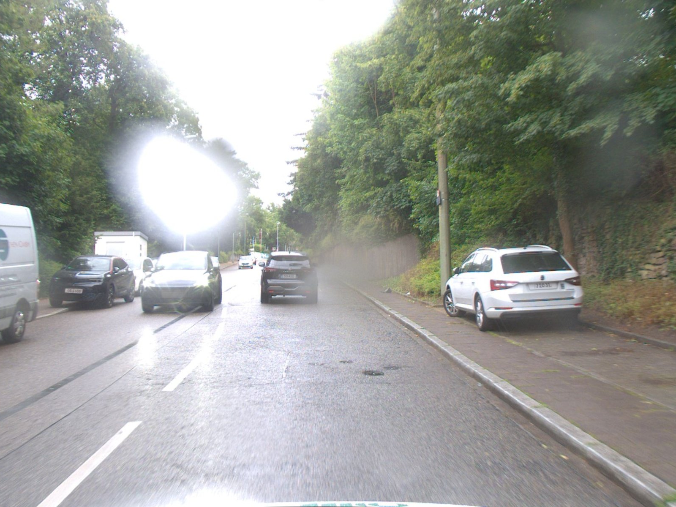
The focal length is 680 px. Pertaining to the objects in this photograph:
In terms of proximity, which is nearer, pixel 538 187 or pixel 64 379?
pixel 64 379

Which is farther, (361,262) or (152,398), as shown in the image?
(361,262)

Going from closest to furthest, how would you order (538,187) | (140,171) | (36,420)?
(36,420) → (538,187) → (140,171)

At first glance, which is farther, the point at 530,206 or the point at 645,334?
the point at 530,206

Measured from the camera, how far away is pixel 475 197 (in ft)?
81.6

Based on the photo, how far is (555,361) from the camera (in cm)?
935

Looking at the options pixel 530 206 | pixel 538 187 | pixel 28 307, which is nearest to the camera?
pixel 28 307

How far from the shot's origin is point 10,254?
38.6ft

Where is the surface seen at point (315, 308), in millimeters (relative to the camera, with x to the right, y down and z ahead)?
(-672, 1583, 20658)

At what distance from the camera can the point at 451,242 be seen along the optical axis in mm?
24355

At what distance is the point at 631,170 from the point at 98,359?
36.3ft

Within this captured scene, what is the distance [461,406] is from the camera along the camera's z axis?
7.21m

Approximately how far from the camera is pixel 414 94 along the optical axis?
17394mm

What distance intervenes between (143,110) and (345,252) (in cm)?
1952

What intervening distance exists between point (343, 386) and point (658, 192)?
27.5ft

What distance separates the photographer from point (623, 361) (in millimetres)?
8925

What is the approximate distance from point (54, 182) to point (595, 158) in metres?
17.4

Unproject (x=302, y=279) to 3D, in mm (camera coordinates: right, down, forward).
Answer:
(-1078, 769, 20861)

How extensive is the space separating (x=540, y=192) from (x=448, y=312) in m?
3.78

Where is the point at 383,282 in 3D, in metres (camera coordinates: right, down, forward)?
(2.08, 1.28, 31.14)

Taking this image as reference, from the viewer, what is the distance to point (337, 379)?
8656mm

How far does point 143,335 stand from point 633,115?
10.2m

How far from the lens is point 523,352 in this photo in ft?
33.2
